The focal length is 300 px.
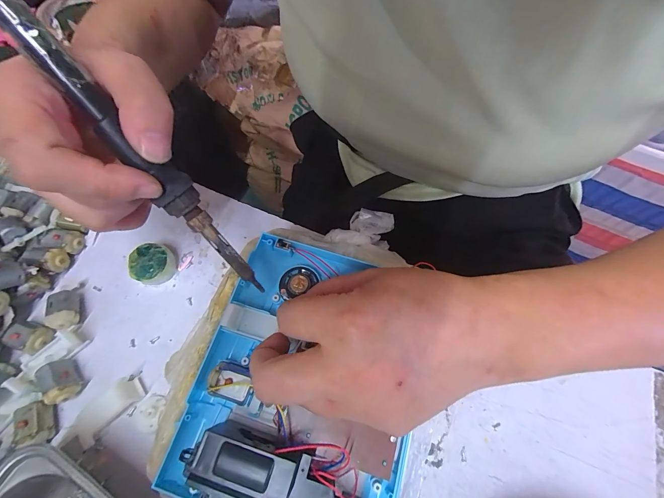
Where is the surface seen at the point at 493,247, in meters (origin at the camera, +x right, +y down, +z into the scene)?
(0.170, -0.002, 0.315)

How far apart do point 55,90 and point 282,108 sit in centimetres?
82.2

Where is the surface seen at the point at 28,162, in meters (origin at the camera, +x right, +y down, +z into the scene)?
(-0.116, -0.033, 0.116)

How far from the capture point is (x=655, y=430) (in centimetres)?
21.6

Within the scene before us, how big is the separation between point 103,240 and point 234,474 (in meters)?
0.232

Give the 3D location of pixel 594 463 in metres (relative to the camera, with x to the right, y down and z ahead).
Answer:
(0.183, 0.149, 0.209)

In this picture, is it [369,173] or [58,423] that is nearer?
[58,423]

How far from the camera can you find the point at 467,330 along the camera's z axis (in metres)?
0.144

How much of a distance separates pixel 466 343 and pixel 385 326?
0.141 feet

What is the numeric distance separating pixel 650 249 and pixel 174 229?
337mm

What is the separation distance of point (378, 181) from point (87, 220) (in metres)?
0.254

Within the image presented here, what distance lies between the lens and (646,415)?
8.65 inches

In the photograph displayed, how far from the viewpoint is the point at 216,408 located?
0.190 meters

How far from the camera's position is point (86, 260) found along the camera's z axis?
0.262 metres

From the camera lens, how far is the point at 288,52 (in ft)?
0.802

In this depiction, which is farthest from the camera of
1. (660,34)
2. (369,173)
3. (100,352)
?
(369,173)

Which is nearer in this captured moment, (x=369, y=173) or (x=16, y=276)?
(x=16, y=276)

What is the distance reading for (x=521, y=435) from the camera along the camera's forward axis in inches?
8.41

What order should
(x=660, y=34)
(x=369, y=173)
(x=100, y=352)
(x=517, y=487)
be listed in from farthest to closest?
(x=369, y=173), (x=100, y=352), (x=517, y=487), (x=660, y=34)

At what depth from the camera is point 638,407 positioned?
0.222m

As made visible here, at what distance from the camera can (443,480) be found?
203 mm

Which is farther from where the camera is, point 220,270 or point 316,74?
point 220,270

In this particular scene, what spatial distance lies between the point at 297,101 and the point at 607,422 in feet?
3.161
